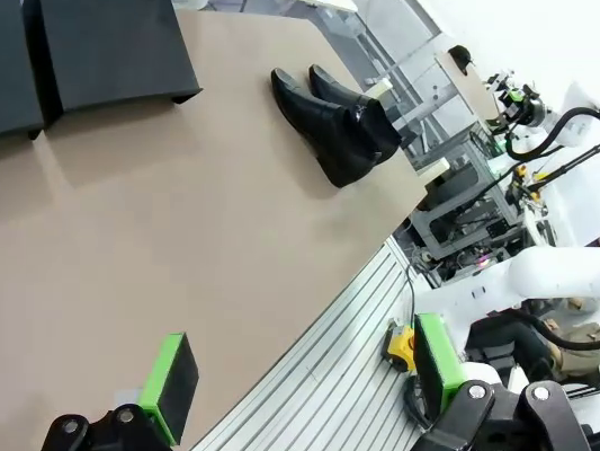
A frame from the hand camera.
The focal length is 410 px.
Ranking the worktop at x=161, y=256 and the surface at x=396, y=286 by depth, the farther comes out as the surface at x=396, y=286.
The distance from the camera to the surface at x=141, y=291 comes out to 0.424 m.
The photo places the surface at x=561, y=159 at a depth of 2.787 m.
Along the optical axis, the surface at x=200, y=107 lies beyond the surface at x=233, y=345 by 0.138 m.
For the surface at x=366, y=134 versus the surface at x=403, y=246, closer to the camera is the surface at x=366, y=134.
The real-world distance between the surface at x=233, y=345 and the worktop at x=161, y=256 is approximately 0.137 m.
